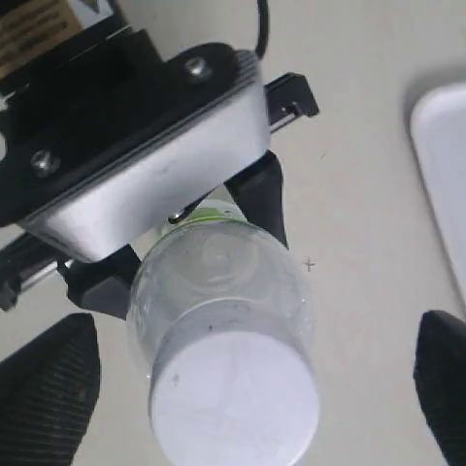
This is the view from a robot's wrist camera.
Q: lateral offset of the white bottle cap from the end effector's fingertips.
0.6 centimetres to the left
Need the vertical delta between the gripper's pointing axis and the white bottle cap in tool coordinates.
0.5 centimetres down
